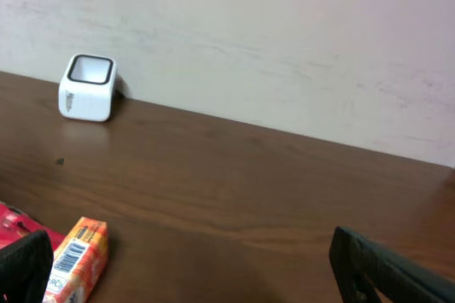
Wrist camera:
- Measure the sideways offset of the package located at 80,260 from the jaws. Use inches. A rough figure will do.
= left: 3
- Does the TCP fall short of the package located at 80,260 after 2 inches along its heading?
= yes
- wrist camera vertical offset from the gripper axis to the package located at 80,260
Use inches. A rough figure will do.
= down: 4
